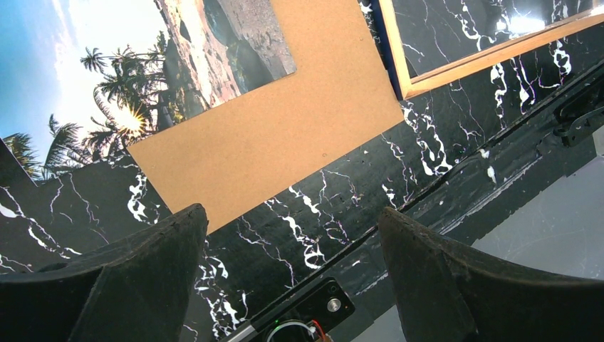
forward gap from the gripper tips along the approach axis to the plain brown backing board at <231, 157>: 15.9 centimetres
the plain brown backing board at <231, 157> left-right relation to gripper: Left
